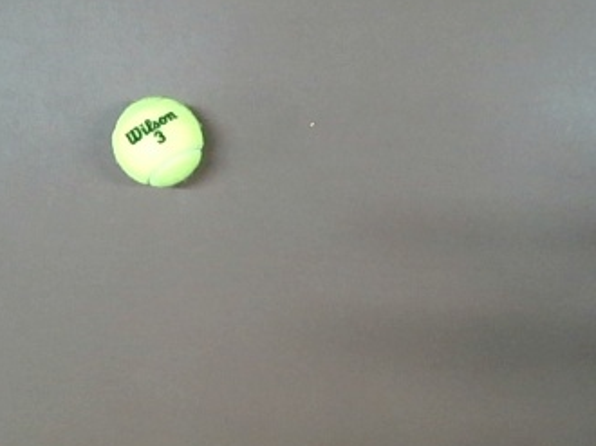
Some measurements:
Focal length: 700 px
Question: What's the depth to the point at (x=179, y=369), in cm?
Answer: It's roughly 60.0 cm from the lens.

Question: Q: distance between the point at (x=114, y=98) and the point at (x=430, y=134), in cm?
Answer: Close to 26.2 cm.

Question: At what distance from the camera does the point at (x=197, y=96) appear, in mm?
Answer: Its depth is about 576 mm.

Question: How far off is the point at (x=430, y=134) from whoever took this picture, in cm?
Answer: 58.7 cm.

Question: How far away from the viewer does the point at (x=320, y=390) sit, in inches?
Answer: 23.9 in from the camera.

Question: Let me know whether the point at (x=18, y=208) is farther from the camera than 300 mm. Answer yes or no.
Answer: Yes

